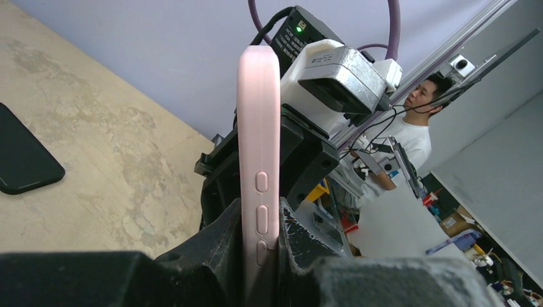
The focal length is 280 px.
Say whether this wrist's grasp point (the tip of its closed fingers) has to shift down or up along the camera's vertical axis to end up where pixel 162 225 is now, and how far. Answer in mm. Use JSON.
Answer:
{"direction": "down", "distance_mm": 95}

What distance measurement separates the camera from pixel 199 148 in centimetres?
73.0

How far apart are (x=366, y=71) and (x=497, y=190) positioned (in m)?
3.26

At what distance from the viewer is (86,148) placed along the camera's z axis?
0.47 meters

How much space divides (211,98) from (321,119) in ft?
2.02

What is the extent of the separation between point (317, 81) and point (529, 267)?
3067mm

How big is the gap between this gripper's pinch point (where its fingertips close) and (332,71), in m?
0.08

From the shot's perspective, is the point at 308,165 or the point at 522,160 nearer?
the point at 308,165

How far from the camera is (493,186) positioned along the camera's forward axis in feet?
8.76

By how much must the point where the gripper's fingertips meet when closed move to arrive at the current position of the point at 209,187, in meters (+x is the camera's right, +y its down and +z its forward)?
(-0.046, 0.000, 0.074)

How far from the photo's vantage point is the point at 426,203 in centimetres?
291.0

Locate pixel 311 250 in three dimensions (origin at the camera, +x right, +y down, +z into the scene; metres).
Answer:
(0.010, 0.027, 0.079)

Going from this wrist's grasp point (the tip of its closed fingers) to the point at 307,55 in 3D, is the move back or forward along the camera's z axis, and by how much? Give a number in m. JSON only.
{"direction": "forward", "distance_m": 0.036}

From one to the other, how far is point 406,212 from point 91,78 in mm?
2979

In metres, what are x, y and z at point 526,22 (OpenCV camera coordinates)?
(2.168, -1.163, 2.365)

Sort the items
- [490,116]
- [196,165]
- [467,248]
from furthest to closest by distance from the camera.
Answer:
[490,116] → [467,248] → [196,165]

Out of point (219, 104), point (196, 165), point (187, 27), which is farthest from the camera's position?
point (219, 104)

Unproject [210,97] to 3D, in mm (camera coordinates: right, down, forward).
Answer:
(-182, -164, 767)

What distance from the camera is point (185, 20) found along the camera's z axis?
65.6 cm

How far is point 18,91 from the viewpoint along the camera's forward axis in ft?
1.45

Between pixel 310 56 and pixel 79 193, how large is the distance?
39.9cm

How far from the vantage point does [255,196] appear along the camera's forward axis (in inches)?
3.33

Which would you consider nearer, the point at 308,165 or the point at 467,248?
the point at 308,165

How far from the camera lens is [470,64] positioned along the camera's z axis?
2.407 ft

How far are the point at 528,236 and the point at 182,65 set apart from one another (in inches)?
119.32

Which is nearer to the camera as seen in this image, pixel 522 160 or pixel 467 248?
pixel 467 248

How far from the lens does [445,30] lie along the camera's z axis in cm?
72.8
